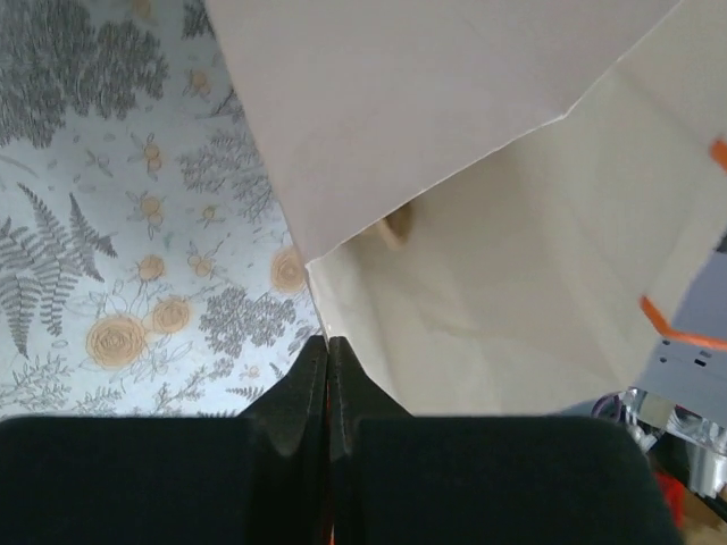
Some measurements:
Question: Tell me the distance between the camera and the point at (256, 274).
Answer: Roughly 0.396 m

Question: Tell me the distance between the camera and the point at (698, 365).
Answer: Roughly 0.442 m

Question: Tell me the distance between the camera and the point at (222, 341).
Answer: Roughly 0.389 m

